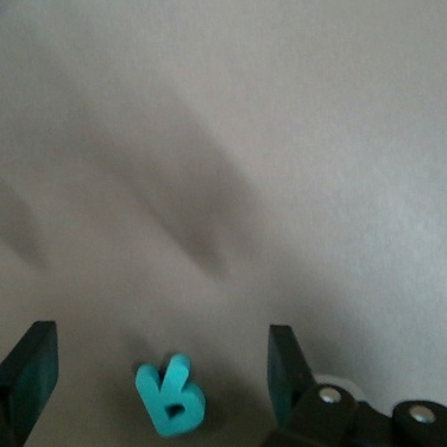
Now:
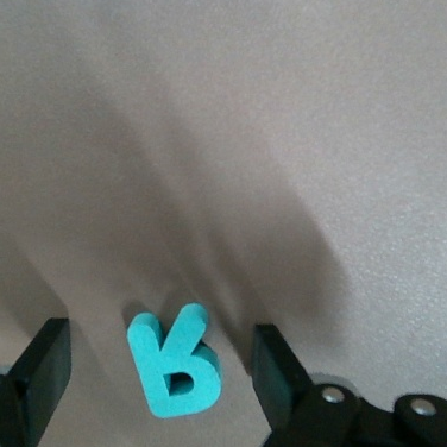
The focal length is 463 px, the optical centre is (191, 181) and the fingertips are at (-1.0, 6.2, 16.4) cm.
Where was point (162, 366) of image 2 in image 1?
[162, 401]
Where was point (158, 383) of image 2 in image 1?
[161, 413]
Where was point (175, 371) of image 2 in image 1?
[171, 403]
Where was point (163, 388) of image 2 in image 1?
[164, 415]
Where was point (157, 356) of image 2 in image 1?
[157, 395]
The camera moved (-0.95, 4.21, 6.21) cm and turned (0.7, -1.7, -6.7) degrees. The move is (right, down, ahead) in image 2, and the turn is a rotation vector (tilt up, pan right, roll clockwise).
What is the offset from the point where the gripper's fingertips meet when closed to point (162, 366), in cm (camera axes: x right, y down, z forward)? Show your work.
Match in image 1: (162, 401)
Lens distortion: small
With the camera's turn undone = (162, 401) rotated by (-0.7, 1.7, 6.7) degrees = (150, 403)
Disparity in y = 403 - 366 = 37 px
Pixels from centre = 403 - 181 = 222 px
Depth = (focal length × move down - pixels from centre × move ahead) / disparity = (463 × 4.21 - 222 × 6.21) / 37 = (1949.23 - 1378.62) / 37 = 570.61 / 37 = 15.4 cm
Right of the camera = (x - centre x) × depth / focal length = (162 - 191) × 15.4 / 463 = -1.0 cm
Down from the camera = (y - centre y) × depth / focal length = (366 - 181) × 15.4 / 463 = 6.2 cm
From the fingertips = (right, down, depth) - fingertips = (-1.0, 6.2, 15.4) - (-1.0, 6.2, 16.4) = (0.0, 0.0, -1.0) cm
Would closing now pinch that exact spot? yes
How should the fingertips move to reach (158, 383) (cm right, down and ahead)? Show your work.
Match in image 1: (161, 413)
Lens distortion: small
With the camera's turn undone = (161, 413) rotated by (-0.7, 1.7, 6.7) degrees = (147, 415)
Disparity in y = 415 - 383 = 32 px
Pixels from centre = 415 - 181 = 234 px
Depth = (focal length × move down - pixels from centre × move ahead) / disparity = (463 × 4.21 - 234 × 6.21) / 32 = (1949.23 - 1453.14) / 32 = 496.09 / 32 = 15.5 cm
Right of the camera = (x - centre x) × depth / focal length = (158 - 191) × 15.5 / 463 = -1.1 cm
Down from the camera = (y - centre y) × depth / focal length = (383 - 181) × 15.5 / 463 = 6.8 cm
From the fingertips = (right, down, depth) - fingertips = (-1.1, 6.8, 15.5) - (-1.0, 6.2, 16.4) = (-0.1, 0.6, -0.9) cm
Would closing now pinch that exact spot? yes
